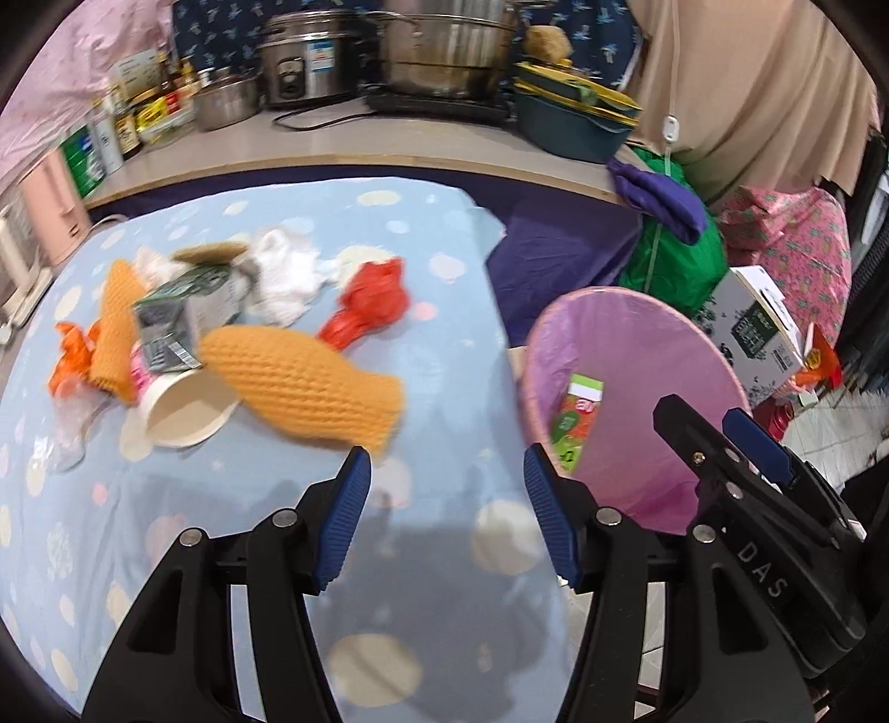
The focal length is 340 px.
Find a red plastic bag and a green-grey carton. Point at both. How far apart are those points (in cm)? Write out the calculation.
Red plastic bag: pixel (373, 306), depth ≈ 24.1 cm
Green-grey carton: pixel (173, 322), depth ≈ 15.2 cm
Offset in the image plane ≈ 10.9 cm
Depth offset = 24.1 − 15.2 = 8.9 cm
Distance = √(offset in the image plane² + depth offset²) = √(10.9² + 8.9²) = 14.1 cm
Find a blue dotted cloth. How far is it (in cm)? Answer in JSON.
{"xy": [421, 234], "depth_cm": 34.9}
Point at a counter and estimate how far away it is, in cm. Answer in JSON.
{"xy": [388, 150], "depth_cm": 42.0}
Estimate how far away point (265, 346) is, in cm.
17.2
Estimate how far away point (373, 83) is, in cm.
75.0
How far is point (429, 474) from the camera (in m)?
0.211
